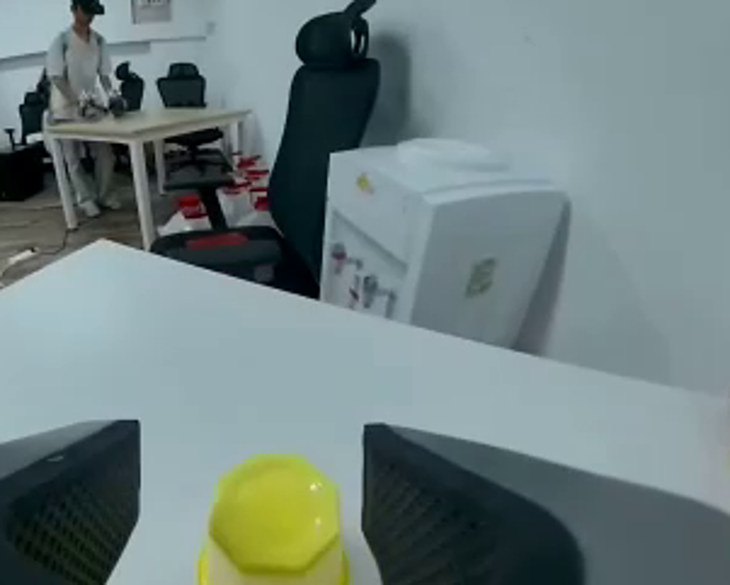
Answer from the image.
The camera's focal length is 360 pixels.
1. Relative to the camera, is pixel (217, 251) nearer than pixel (49, 32)? Reply YES or NO.
YES
2. Report the depth value at pixel (559, 149). Give it in inches.
22.9 in
3. Is pixel (515, 433) in front of pixel (299, 74), as seen from the camera? Reply YES or NO.
YES
4. Depth estimate for pixel (464, 139), please. Give it in inches.
29.9 in
5. Please report the distance between the lens and pixel (381, 86). Give it in inches.
37.7 in
6. How far are pixel (217, 251) and pixel (559, 149) from each other in inches?
26.4 in
